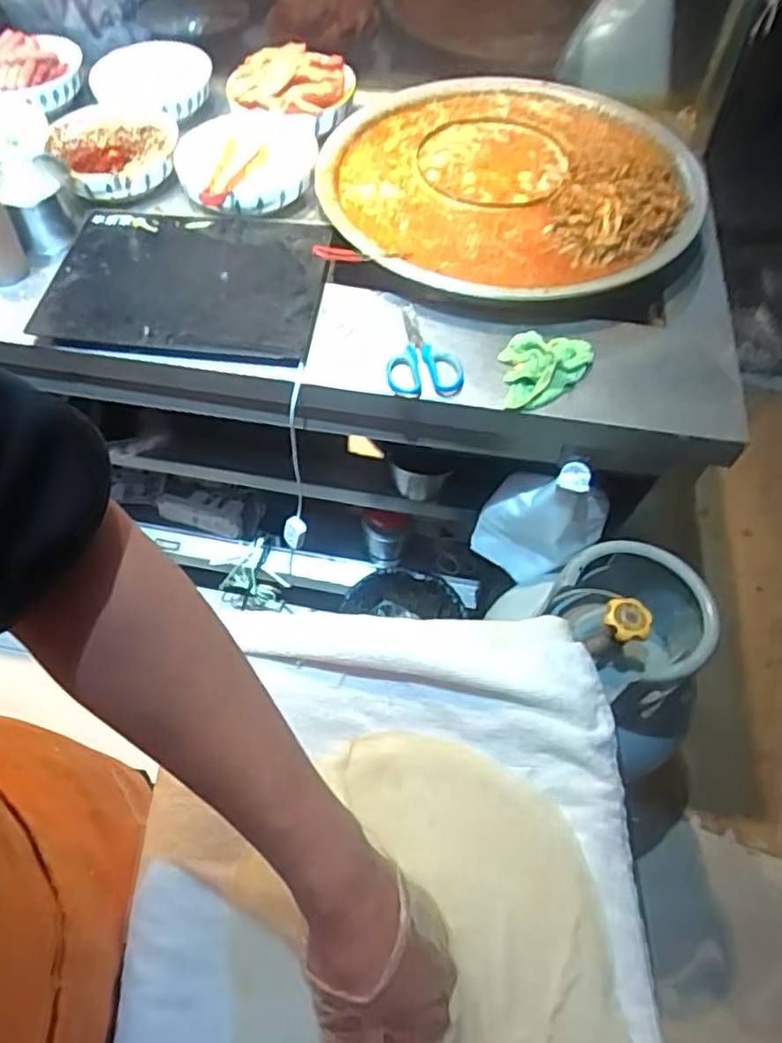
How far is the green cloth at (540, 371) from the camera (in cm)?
88.1
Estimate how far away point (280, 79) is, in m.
1.157
